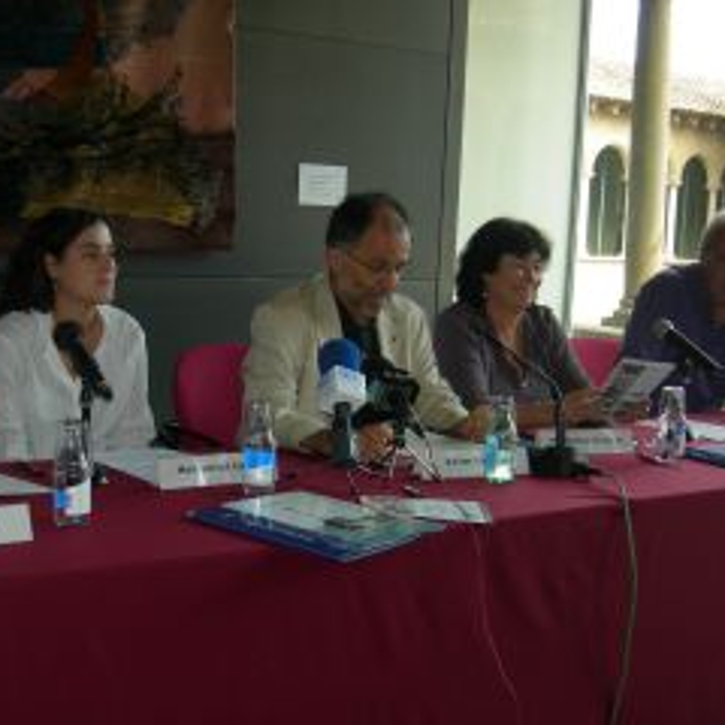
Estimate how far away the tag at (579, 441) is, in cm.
302.3
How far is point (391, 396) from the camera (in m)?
2.058
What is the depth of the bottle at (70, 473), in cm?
199.4
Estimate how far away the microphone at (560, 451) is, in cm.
272.1
